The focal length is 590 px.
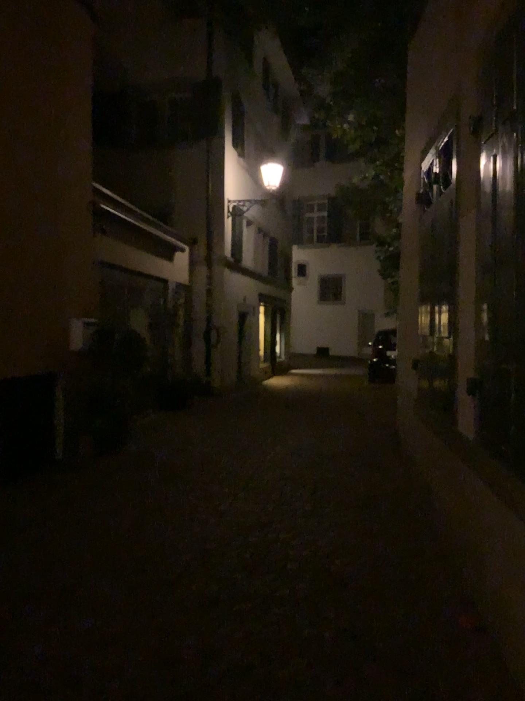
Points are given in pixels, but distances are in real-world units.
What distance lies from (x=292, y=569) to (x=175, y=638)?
997 millimetres

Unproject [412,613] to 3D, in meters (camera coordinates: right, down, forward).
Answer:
(0.80, 1.43, 3.12)

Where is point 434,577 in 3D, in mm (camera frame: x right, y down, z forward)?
(1043, 1411, 3533)

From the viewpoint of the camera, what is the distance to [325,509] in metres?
4.84

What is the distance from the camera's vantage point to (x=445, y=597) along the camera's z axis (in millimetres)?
3285

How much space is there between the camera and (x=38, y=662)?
2664 mm

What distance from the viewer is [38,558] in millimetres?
3740

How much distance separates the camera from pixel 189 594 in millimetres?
3350

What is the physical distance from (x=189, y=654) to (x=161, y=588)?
0.68m

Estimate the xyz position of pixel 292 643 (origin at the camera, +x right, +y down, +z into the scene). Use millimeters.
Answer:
(151, 1457, 2850)

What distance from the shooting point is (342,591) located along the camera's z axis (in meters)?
3.38

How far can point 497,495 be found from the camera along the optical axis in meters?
3.08

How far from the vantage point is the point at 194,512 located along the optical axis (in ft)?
15.6

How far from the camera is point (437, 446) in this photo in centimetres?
443
